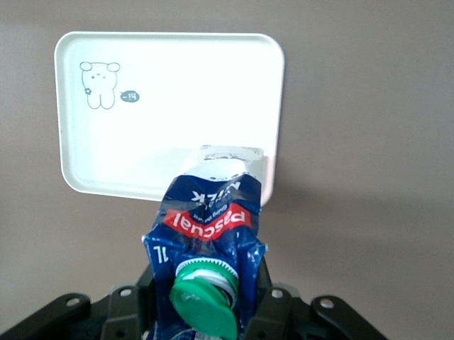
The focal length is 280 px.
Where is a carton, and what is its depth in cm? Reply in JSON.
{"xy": [208, 220], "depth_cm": 14.7}
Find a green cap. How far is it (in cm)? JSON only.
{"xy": [206, 297], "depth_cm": 11.3}
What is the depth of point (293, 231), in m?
0.367
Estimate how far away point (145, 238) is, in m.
0.129
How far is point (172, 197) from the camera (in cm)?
16.1
